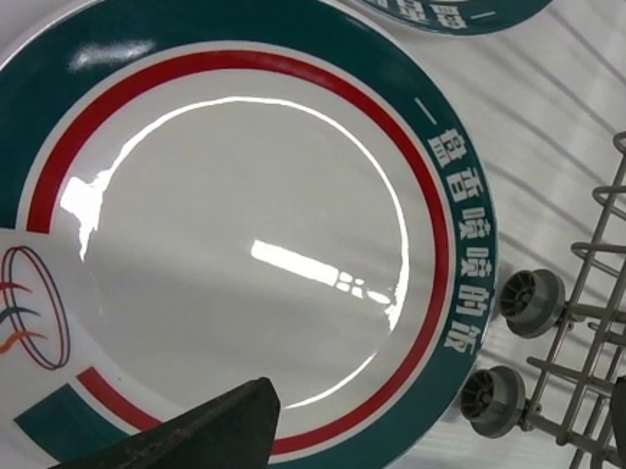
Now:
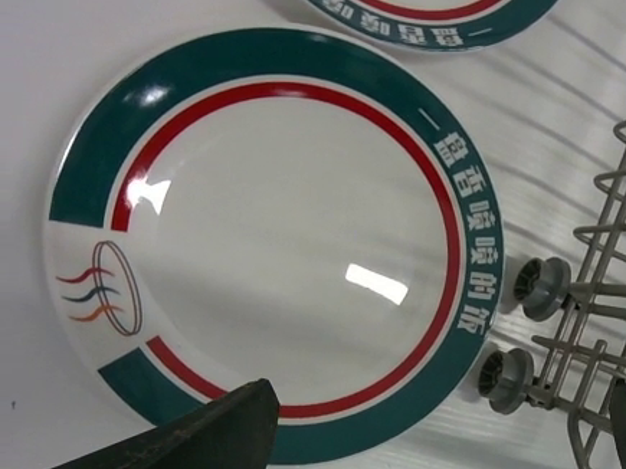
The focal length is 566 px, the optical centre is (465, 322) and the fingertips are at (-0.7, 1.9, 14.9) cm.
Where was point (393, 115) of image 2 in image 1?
[383, 102]
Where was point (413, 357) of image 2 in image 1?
[395, 379]
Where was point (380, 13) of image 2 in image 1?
out of view
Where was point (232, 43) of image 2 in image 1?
out of view
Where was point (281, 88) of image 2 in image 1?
[252, 58]
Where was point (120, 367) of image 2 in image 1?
[43, 412]
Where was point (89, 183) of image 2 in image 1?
out of view
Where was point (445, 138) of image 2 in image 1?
[441, 135]
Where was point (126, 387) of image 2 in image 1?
[53, 438]
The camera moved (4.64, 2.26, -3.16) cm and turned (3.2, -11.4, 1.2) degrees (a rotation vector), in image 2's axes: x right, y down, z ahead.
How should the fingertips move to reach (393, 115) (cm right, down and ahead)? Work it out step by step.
In image 1: (383, 102)
Lens distortion: small
Without the rotation = (383, 102) rotated by (-3.2, 11.4, -1.2) degrees = (493, 140)
Disparity in x = 493 - 393 = 100 px
Pixels from centre = 493 - 465 = 28 px
Depth = (focal length * move right - pixels from centre * move ahead) / disparity = (566 * 4.64 - 28 * (-3.16)) / 100 = (2626.24 - (-88.48)) / 100 = 2714.72 / 100 = 27.1 cm
Right of the camera = (x - centre x) * depth / focal length = (393 - 465) * 27.1 / 566 = -3.4 cm
Down from the camera = (y - centre y) * depth / focal length = (115 - 322) * 27.1 / 566 = -9.9 cm
Offset = (right, down, depth) - fingertips = (-3.4, -9.9, 27.1) - (-0.7, 1.9, 14.9) = (-2.7, -11.8, 12.2) cm
Would the fingertips close on that exact spot? no
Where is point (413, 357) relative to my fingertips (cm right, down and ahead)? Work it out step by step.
In image 1: (395, 379)
Lens distortion: small
Without the rotation = (395, 379) rotated by (-3.2, 11.4, -1.2) degrees = (510, 411)
Disparity in x = 510 - 413 = 97 px
Pixels from centre = 510 - 465 = 45 px
Depth = (focal length * move right - pixels from centre * move ahead) / disparity = (566 * 4.64 - 45 * (-3.16)) / 97 = (2626.24 - (-142.2)) / 97 = 2768.44 / 97 = 28.5 cm
Right of the camera = (x - centre x) * depth / focal length = (413 - 465) * 28.5 / 566 = -2.6 cm
Down from the camera = (y - centre y) * depth / focal length = (357 - 322) * 28.5 / 566 = 1.8 cm
Offset = (right, down, depth) - fingertips = (-2.6, 1.8, 28.5) - (-0.7, 1.9, 14.9) = (-1.9, -0.1, 13.6) cm
Would the fingertips close on that exact spot? no
